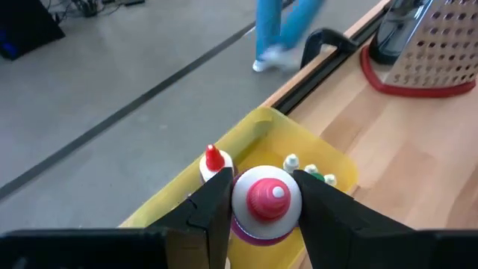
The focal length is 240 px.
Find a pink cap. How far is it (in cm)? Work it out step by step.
Position in the image: (267, 201)
Endpoints: (246, 199), (290, 199)
Apparent span = 290 - 246 = 44 px
Physical span ≈ 1.5 cm
Depth = focal length * physical span / apparent span = 240 * 1.5 / 44 = 8.2 cm
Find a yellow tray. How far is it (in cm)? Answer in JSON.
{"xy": [266, 137], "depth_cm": 30.5}
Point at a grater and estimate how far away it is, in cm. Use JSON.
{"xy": [432, 71], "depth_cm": 32.3}
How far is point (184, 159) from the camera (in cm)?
127.7
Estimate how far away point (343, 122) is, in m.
0.334
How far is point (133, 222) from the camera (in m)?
0.209
